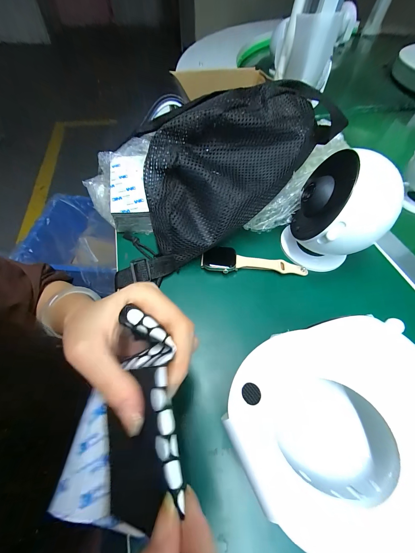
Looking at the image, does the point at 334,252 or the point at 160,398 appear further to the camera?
the point at 334,252

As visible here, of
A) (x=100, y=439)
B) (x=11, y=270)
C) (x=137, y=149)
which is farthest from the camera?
(x=137, y=149)

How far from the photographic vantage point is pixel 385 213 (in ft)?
0.664

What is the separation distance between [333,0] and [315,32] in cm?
3.6

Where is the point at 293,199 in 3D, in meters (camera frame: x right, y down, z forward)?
(0.107, -0.096, 0.276)

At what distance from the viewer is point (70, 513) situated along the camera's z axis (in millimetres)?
137

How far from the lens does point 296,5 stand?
0.385m

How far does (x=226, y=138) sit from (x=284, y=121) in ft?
0.246

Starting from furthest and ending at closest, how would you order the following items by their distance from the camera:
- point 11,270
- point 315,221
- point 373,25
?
point 373,25
point 11,270
point 315,221

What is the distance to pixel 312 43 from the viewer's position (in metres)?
0.372

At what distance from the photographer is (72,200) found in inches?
40.99

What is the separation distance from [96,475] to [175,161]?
0.254m

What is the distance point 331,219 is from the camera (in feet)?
0.689

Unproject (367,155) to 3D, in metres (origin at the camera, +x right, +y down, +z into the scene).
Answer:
(0.148, -0.112, 0.205)

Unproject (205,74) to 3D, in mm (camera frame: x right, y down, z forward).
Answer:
(-5, -406, 446)

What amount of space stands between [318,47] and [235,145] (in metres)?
0.311

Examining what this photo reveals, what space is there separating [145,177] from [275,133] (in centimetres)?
15.3

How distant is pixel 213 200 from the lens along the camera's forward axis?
0.234 metres

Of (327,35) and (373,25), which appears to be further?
(373,25)

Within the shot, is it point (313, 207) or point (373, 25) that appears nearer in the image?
point (313, 207)

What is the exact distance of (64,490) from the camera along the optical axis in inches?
5.76

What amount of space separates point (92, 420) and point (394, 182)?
1.023ft

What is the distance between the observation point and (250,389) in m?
0.108
